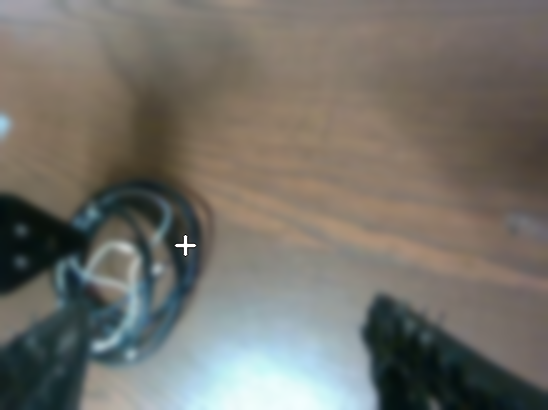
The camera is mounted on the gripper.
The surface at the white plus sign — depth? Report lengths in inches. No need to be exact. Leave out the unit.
13
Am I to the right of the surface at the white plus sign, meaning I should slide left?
Yes
